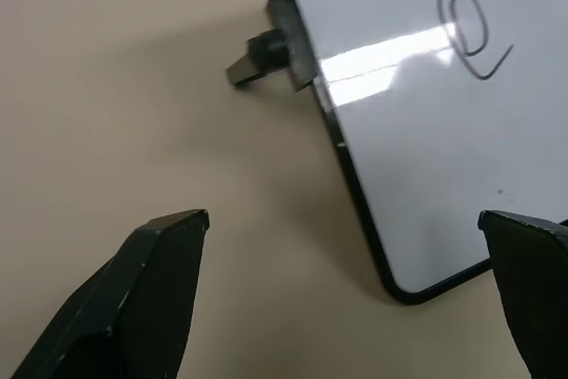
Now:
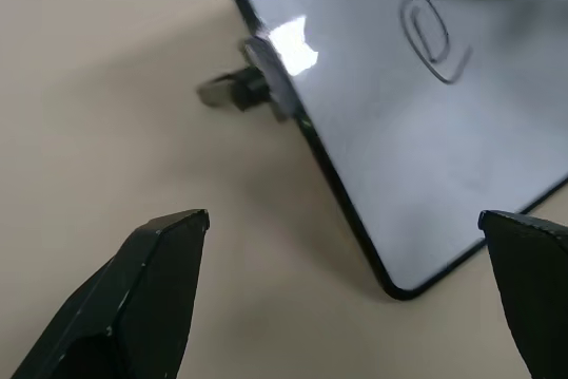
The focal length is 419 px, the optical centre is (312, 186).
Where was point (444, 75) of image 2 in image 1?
[478, 71]
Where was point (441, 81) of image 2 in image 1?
[474, 77]
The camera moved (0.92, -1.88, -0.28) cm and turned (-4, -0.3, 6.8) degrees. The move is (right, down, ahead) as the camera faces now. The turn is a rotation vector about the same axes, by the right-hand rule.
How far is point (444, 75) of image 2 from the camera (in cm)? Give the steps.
Match in image 1: (478, 71)
Lens distortion: small
Corrected for the turn = (478, 71) rotated by (4, 0.3, -6.8) degrees = (468, 19)
Parallax in y = 19 − 75 = -56 px
Pixels from centre = 19 − 186 = -167 px
Depth = (focal length × move down − pixels from centre × move ahead) / parallax = (419 × (-1.88) − (-167) × (-0.28)) / (-56) = (-787.72 − 46.76) / (-56) = -834.48 / (-56) = 14.9 cm
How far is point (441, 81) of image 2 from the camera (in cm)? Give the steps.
Match in image 1: (474, 77)
Lens distortion: small
Corrected for the turn = (474, 77) rotated by (4, 0.3, -6.8) degrees = (464, 26)
Parallax in y = 26 − 81 = -55 px
Pixels from centre = 26 − 186 = -160 px
Depth = (focal length × move down − pixels from centre × move ahead) / parallax = (419 × (-1.88) − (-160) × (-0.28)) / (-55) = (-787.72 − 44.8) / (-55) = -832.52 / (-55) = 15.1 cm
